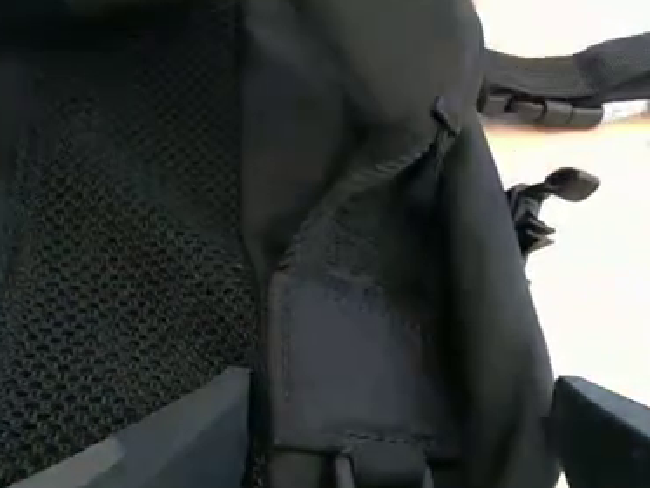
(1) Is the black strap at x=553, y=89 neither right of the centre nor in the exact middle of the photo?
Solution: no
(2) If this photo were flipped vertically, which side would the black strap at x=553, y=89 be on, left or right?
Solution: right
